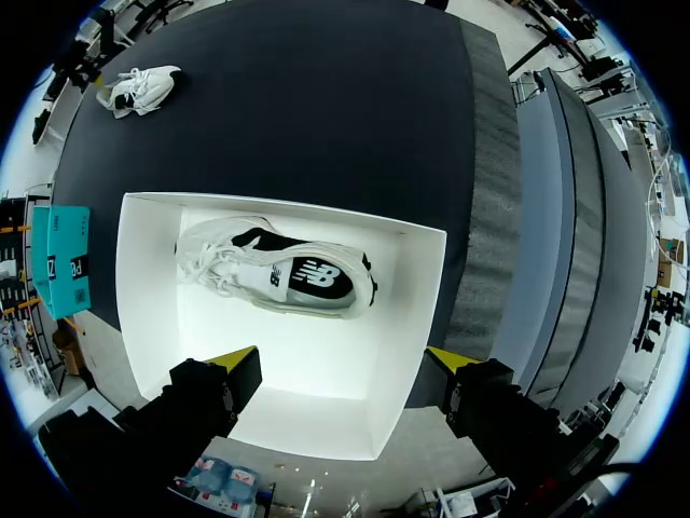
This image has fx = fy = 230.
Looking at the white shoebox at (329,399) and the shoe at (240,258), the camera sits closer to the shoe.
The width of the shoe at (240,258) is 8.7 cm.
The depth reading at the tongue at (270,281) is 24.6 cm.
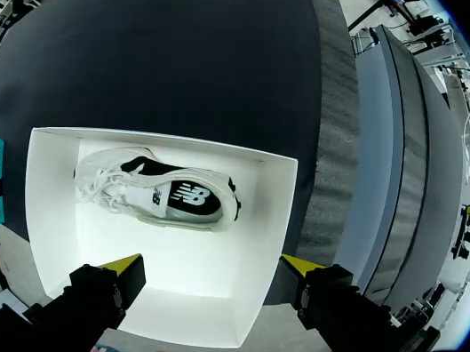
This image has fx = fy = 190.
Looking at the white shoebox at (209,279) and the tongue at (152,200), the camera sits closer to the tongue.
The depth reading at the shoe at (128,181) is 24.3 cm.
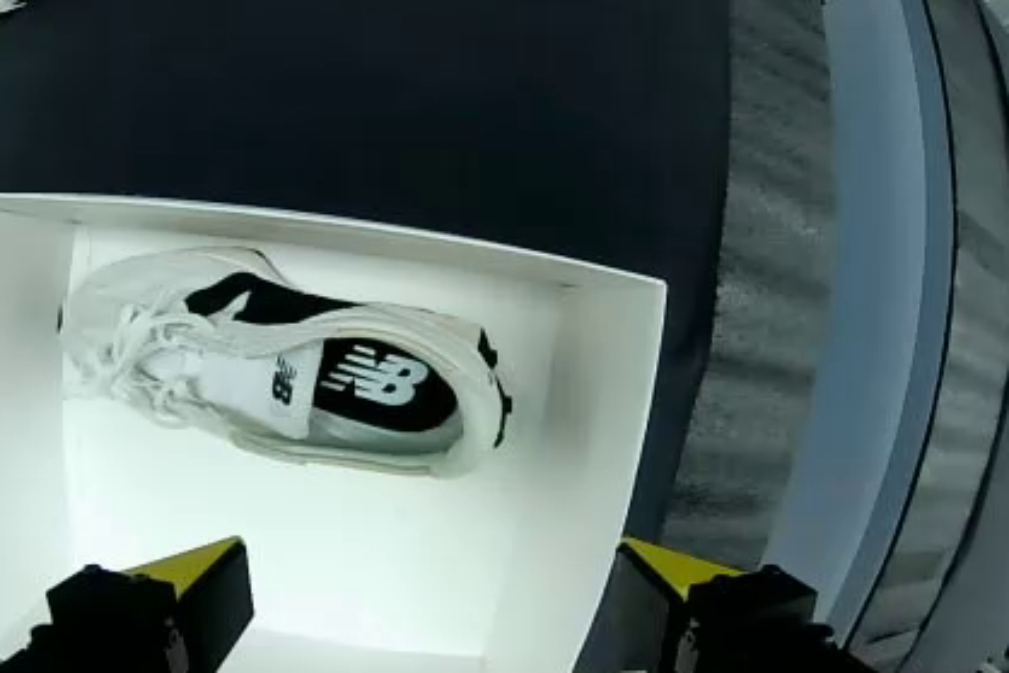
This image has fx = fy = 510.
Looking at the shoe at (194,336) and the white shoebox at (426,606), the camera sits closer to the shoe.
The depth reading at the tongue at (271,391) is 24.6 cm.
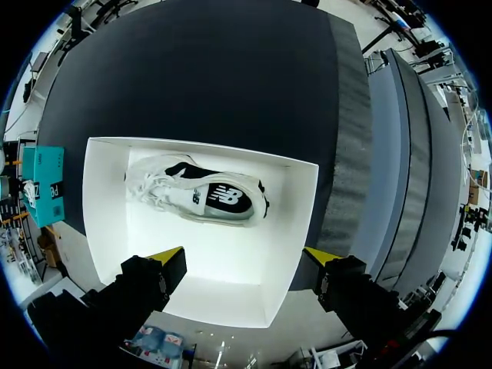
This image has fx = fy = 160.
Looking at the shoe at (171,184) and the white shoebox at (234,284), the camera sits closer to the shoe.
